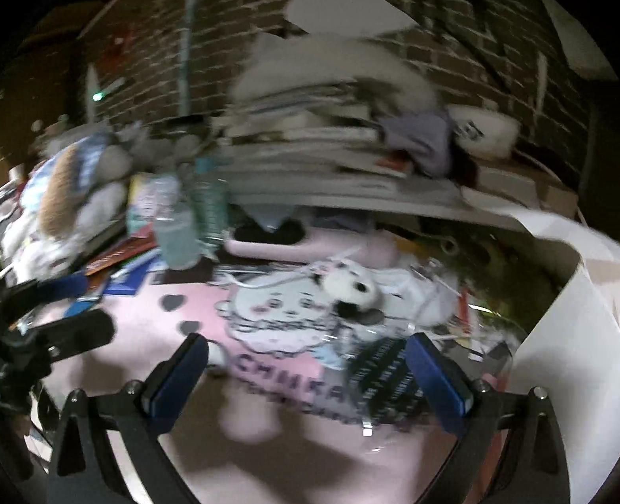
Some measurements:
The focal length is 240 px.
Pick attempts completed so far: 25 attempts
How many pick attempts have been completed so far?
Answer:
A total of 25 attempts have been completed so far.
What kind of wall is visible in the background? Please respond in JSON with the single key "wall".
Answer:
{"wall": "brick"}
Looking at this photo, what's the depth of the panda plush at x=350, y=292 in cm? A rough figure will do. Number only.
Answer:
20
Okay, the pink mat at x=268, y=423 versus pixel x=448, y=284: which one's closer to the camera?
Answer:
pink mat at x=268, y=423
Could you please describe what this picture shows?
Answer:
The picture shows a dark gripper with blue inner pads above a crowded work surface that holds bottles, soft toys, packets and a shelf stacked with papers or similar flat items, with a brick wall behind.
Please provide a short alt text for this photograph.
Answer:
A robotic gripper reaches over a cluttered desk with a pink cartoon mat and a panda plush.
